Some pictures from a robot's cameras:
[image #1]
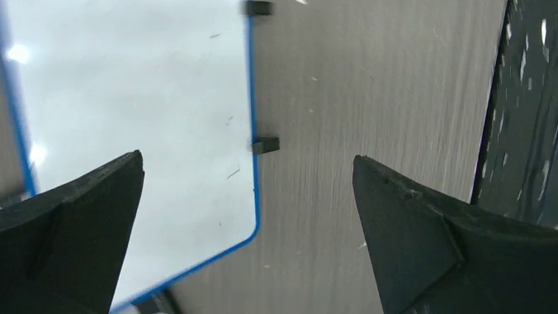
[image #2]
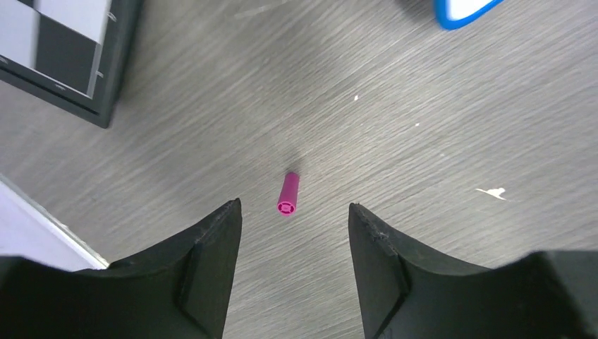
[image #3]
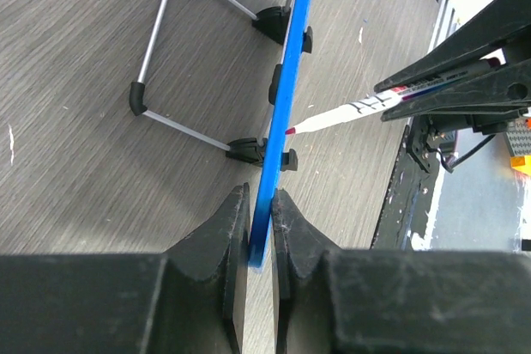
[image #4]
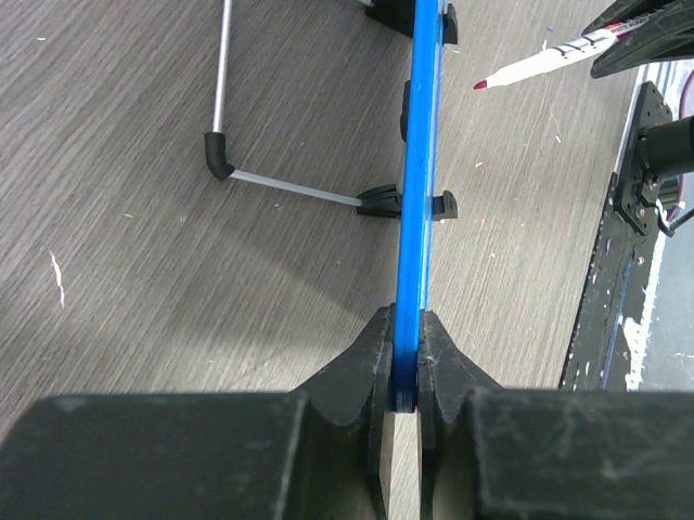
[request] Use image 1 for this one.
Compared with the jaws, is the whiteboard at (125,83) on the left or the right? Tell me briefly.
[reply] Left, I think.
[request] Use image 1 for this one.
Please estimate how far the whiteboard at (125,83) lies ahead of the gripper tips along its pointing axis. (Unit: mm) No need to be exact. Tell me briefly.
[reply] 122mm along the approach axis.
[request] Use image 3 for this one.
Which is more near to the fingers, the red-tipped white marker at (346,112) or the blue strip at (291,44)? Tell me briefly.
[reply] Nearer: the blue strip
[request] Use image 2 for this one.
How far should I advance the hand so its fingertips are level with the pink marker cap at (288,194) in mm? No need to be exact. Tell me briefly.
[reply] 35mm forward.
